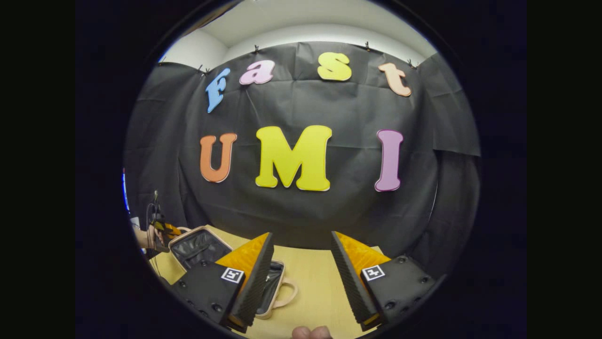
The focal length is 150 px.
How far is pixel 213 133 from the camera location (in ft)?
2.706

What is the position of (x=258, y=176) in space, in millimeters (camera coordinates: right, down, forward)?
(-192, -40, 753)

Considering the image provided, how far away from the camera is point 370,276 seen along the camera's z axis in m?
0.062

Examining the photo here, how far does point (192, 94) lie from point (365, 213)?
59.68 inches

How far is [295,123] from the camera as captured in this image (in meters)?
0.675

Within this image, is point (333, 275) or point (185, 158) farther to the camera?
point (185, 158)

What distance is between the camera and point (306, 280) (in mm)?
522

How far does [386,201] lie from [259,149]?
0.697 metres

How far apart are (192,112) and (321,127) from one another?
997 mm

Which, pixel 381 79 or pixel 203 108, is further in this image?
pixel 203 108

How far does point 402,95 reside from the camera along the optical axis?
556mm

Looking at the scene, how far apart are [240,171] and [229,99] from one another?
53.2 cm

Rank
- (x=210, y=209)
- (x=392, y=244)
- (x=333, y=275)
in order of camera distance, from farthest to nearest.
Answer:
(x=210, y=209) > (x=392, y=244) > (x=333, y=275)

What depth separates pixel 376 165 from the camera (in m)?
0.617

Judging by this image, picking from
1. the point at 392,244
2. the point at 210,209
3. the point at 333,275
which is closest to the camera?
the point at 333,275

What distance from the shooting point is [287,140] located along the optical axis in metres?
0.696

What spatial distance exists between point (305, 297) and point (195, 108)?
4.746 feet

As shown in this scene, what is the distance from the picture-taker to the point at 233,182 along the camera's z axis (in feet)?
2.653

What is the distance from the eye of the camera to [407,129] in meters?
0.581

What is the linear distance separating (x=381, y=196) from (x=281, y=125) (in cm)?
61.2

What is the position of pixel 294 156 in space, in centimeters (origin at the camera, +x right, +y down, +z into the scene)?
(-1.3, -14.1, 69.1)

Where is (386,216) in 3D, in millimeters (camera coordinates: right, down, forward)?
(454, 186, 672)

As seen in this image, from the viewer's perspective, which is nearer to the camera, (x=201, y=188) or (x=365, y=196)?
(x=365, y=196)
